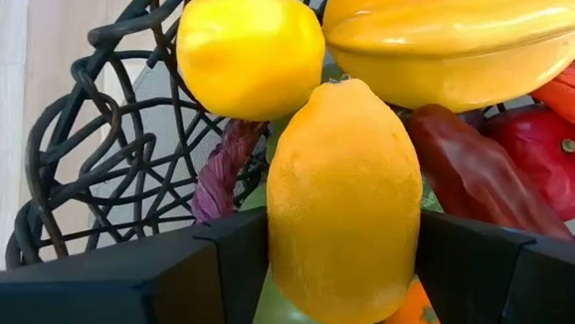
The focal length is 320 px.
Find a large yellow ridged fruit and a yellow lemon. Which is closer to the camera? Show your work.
Large yellow ridged fruit: at (470, 43), depth ≈ 10.7 cm
Yellow lemon: at (342, 202), depth ≈ 8.7 cm
Depths: 8.7 < 10.7
Closer to the camera: yellow lemon
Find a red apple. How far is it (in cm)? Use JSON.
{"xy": [548, 158], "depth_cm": 15.4}
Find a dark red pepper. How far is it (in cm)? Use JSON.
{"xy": [479, 177], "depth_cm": 13.6}
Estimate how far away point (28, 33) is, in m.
0.204
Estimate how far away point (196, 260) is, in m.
0.056
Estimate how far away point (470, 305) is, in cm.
7.7
